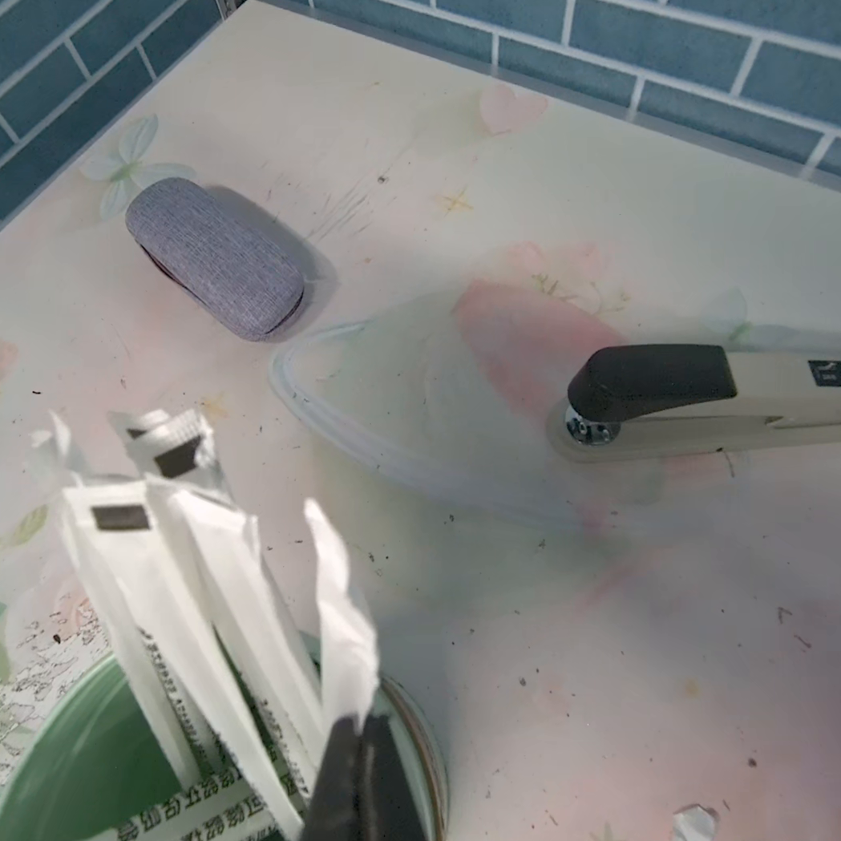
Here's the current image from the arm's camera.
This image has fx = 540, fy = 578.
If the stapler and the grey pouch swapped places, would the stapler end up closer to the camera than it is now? No
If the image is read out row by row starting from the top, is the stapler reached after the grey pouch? Yes
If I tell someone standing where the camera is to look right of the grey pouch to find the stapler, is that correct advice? Yes
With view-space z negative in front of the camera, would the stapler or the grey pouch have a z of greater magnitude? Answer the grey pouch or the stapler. The grey pouch
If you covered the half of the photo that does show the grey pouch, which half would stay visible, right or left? Right
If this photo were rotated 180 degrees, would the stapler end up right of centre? No
